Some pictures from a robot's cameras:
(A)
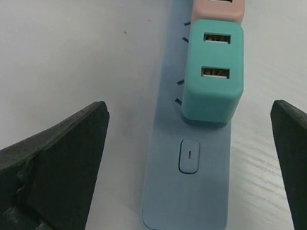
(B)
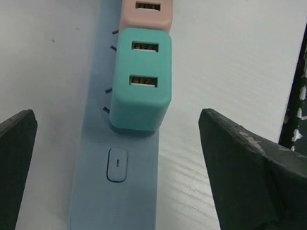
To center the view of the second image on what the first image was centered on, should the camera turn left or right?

Left.

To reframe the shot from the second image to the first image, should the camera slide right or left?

Left.

